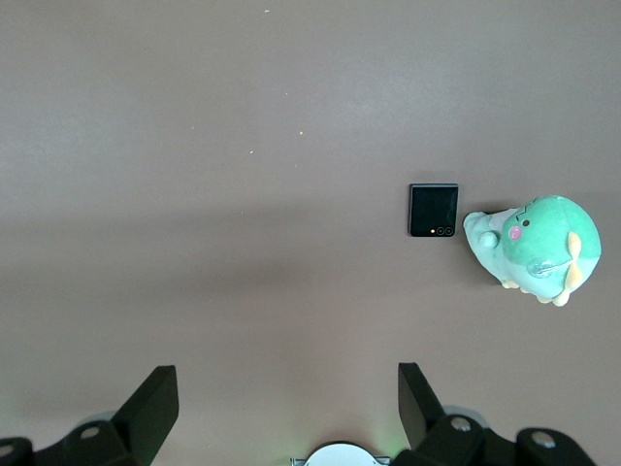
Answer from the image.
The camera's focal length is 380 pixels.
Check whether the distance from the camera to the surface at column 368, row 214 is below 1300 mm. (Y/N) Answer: Y
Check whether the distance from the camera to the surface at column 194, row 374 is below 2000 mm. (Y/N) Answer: Y
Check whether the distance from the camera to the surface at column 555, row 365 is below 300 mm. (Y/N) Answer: N
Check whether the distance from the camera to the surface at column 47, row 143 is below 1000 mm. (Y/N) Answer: Y
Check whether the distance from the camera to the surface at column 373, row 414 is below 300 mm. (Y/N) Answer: N
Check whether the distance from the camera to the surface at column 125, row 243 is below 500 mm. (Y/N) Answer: N
